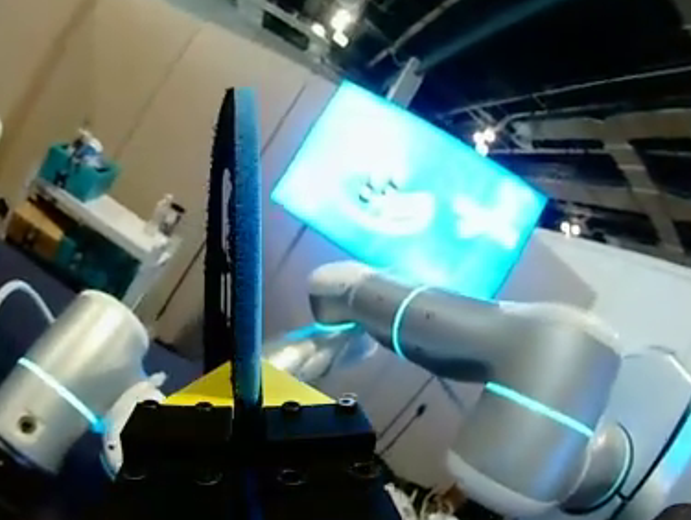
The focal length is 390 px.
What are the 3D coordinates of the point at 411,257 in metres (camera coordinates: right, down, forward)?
(0.271, -0.007, 1.576)

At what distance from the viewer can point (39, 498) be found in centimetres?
31.6

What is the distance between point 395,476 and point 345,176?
6.655ft

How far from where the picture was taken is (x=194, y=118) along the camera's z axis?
1970 millimetres

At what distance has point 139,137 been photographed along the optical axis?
6.368ft

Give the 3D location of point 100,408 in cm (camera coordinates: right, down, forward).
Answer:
(-21.7, 14.8, 29.3)

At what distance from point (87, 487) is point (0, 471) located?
0.816 ft

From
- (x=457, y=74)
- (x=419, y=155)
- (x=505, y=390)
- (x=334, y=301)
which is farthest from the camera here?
(x=457, y=74)

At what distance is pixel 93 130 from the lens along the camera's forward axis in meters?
1.894

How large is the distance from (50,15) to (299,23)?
530.7 centimetres

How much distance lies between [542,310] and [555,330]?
3.4 cm

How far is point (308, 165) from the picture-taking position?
1669mm

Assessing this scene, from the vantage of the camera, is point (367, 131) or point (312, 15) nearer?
point (367, 131)

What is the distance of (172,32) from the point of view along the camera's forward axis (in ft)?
6.176

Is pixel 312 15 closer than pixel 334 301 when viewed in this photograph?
No

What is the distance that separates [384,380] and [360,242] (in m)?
1.076

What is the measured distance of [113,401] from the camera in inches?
12.09

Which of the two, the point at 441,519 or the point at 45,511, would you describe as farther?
the point at 441,519

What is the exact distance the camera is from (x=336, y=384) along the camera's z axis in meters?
2.277

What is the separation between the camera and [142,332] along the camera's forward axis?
35.3 cm

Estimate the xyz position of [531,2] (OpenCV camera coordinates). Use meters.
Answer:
(2.533, -2.948, 3.657)

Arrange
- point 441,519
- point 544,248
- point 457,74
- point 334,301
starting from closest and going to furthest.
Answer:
point 334,301 → point 441,519 → point 544,248 → point 457,74

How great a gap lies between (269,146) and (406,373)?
1559 millimetres
